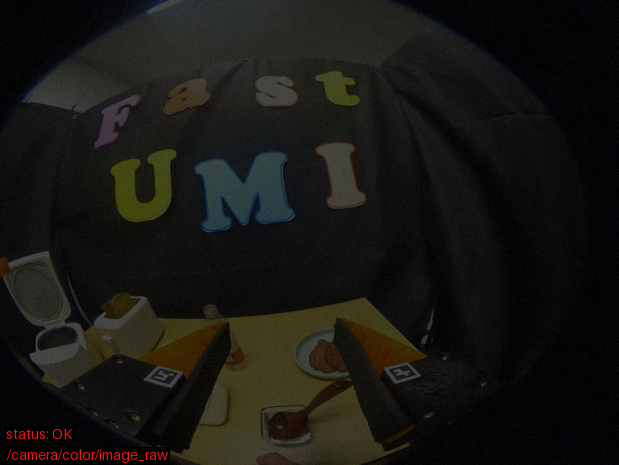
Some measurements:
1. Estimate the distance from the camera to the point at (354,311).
24.6 inches.
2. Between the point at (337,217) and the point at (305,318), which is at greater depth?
The point at (337,217).
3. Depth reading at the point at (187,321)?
23.5 inches.
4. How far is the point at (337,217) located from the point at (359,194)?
5.6 inches.
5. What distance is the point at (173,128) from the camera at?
24.0 inches.
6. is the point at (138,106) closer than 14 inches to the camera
No.
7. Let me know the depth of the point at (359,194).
31.3 inches.
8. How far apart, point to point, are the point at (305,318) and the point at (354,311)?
6.3 inches.
